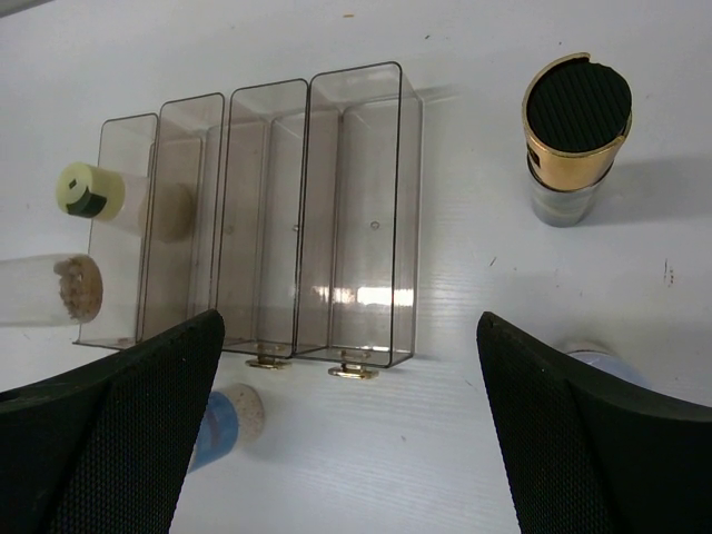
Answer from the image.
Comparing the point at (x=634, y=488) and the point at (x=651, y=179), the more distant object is the point at (x=651, y=179).
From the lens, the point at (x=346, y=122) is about 402 mm away.
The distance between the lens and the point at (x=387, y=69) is 339 mm.
